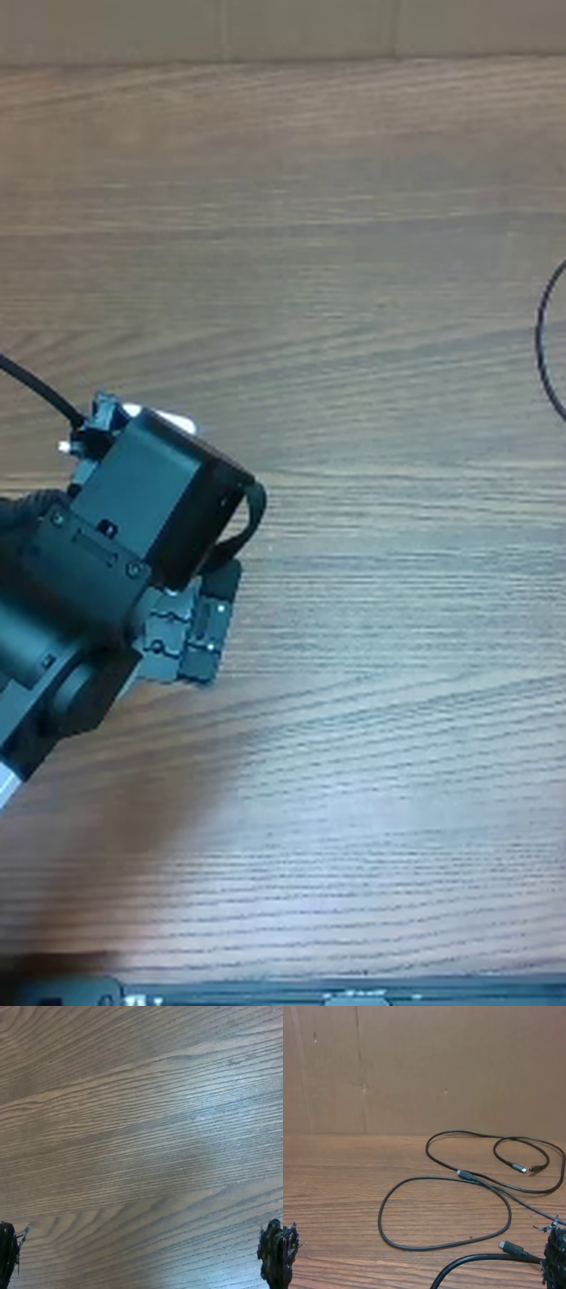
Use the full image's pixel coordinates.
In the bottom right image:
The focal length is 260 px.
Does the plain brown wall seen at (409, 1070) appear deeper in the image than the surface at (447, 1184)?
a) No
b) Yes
b
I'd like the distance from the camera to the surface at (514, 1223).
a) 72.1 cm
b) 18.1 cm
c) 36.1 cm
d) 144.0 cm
c
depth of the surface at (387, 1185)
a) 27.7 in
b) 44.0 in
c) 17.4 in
c
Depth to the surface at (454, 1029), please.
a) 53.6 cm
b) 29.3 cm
a
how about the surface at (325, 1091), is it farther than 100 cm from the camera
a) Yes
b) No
b
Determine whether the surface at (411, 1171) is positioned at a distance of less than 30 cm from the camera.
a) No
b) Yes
a
